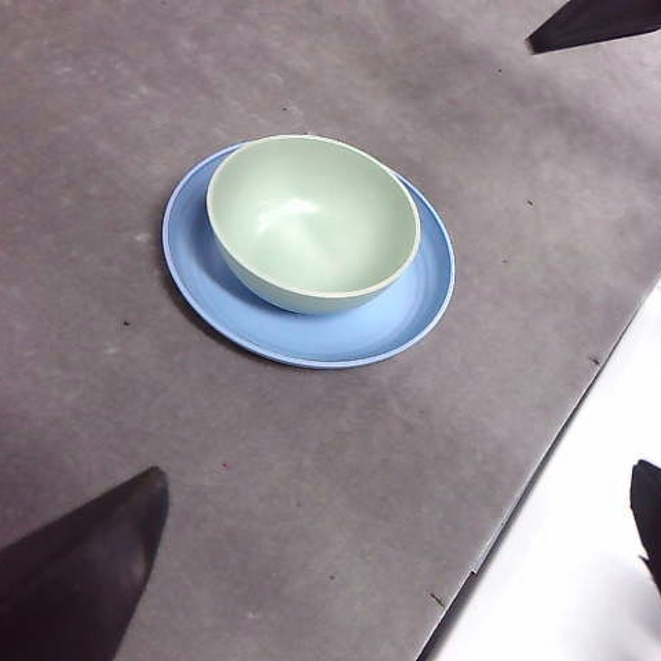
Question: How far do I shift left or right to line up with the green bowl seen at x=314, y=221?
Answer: 6.6 cm to the left, more or less.

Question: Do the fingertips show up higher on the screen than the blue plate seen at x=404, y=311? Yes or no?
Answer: No.

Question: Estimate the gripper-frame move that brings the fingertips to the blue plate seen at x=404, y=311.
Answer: You'd move 0.1 cm to the right, 7.1 cm down and 31.6 cm forward.

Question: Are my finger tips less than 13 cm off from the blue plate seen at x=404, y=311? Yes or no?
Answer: No

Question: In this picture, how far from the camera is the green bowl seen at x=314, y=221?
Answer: 46.7 cm, roughly.

